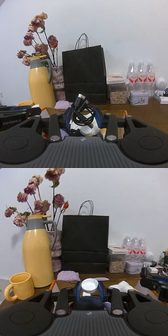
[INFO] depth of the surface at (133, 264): 528 mm
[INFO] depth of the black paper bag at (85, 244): 520 mm
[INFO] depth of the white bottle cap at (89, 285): 138 mm
